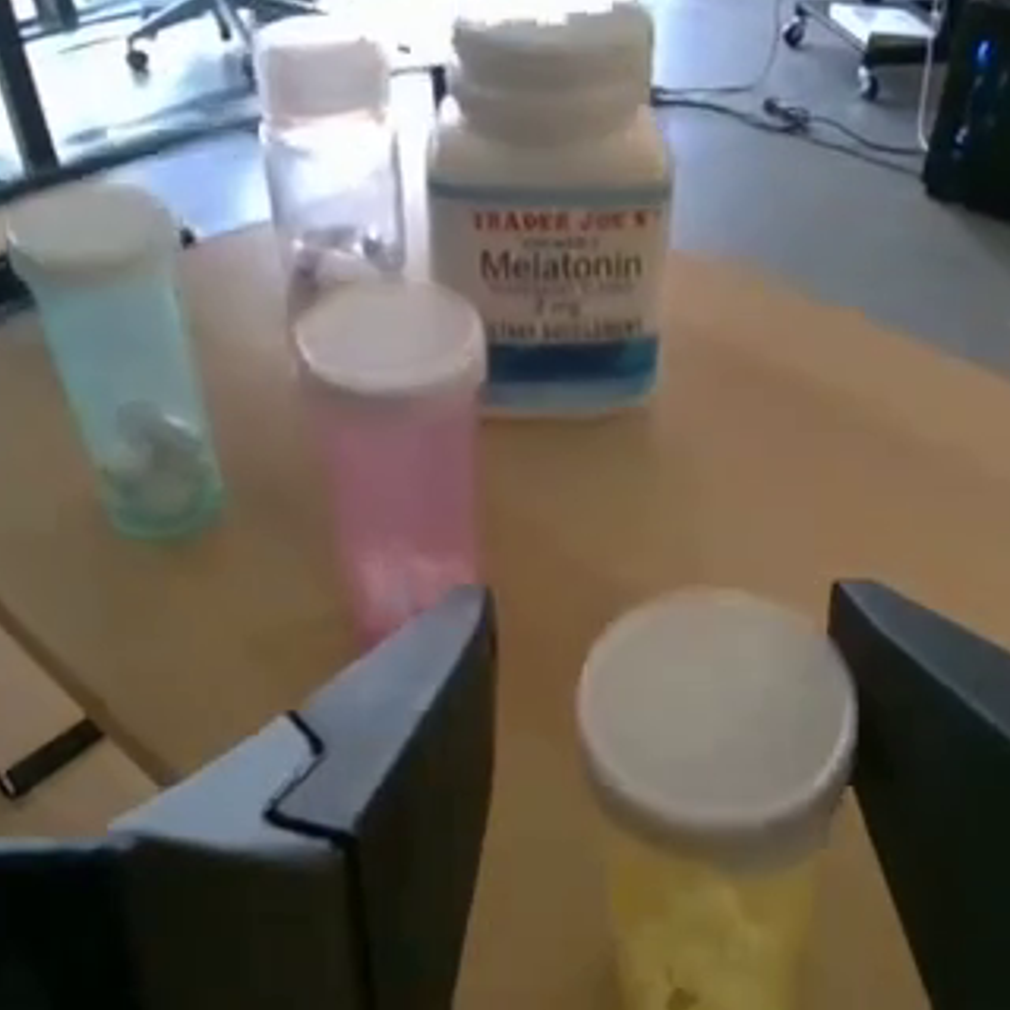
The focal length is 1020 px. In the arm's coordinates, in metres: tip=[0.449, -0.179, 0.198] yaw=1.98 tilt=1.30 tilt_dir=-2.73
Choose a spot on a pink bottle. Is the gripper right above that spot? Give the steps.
Pink bottle: at (389, 336)
Going straight down, the gripper lands at: (654, 902)
Gap right in the picture ≈ -0.038 m
Gap up in the picture ≈ 0.044 m
Picture right, in the arm's axes = (cos(yaw), sin(yaw)) = (cos(1.98), sin(1.98)) = (-0.398, 0.917)
Picture up, in the arm's axes = (-sin(yaw), cos(yaw)) = (-0.917, -0.398)
Move = gap right × picture right + gap up × picture up = -0.038 × (-0.398, 0.917) + 0.044 × (-0.917, -0.398) = (-0.025, -0.052) m
Target = tip + move = (0.449, -0.179) + (-0.025, -0.052) = (0.424, -0.231) m
Length of the move = √((-0.025)² + (-0.052)²) = 0.058 m
Lined up (within 0.02 m)? 0.058 ≥ 0.02, so no
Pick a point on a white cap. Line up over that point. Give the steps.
White cap: at (711, 692)
Going straight down, the gripper lands at: (654, 902)
Gap right in the picture ≈ 0.001 m
Gap up in the picture ≈ -0.019 m, ignoring height (the point only appears above the landing spot because of the viewpoint)
Picture right, in the arm's axes = (cos(yaw), sin(yaw)) = (cos(1.98), sin(1.98)) = (-0.398, 0.917)
Picture up, in the arm's axes = (-sin(yaw), cos(yaw)) = (-0.917, -0.398)
Move = gap right × picture right + gap up × picture up = 0.001 × (-0.398, 0.917) + (-0.019) × (-0.917, -0.398) = (0.017, 0.008) m
Target = tip + move = (0.449, -0.179) + (0.017, 0.008) = (0.466, -0.171) m
Length of the move = √(0.017² + 0.008²) = 0.019 m
Lined up to begin with (within 0.02 m)? 0.019 < 0.02, so yes
